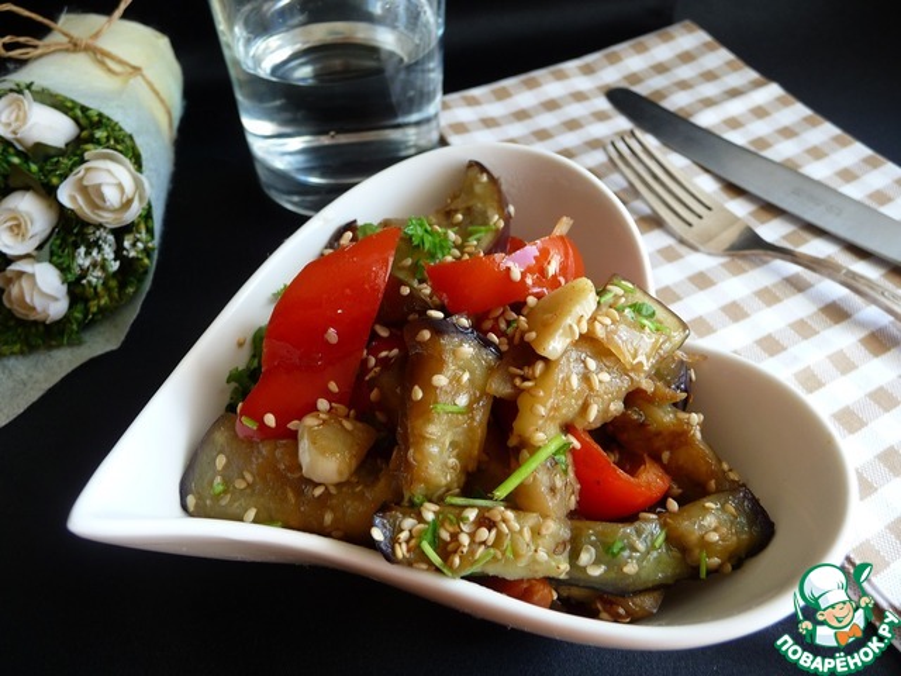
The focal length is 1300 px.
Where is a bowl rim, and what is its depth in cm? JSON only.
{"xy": [370, 565], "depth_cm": 27.8}
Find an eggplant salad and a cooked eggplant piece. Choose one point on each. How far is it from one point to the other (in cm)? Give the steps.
Eggplant salad: at (480, 418), depth ≈ 28.9 cm
Cooked eggplant piece: at (279, 487), depth ≈ 29.8 cm
Offset across the image ≈ 4.9 cm
Depth offset = 29.8 - 28.9 = 0.9 cm
Total distance = √(offset across the image² + depth offset²) = √(4.9² + 0.9²) = 5.0 cm
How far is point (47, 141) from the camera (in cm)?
38.8
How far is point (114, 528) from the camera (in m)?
0.27
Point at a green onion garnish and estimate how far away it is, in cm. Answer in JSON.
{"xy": [530, 466], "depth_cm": 28.0}
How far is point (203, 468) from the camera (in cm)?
30.3
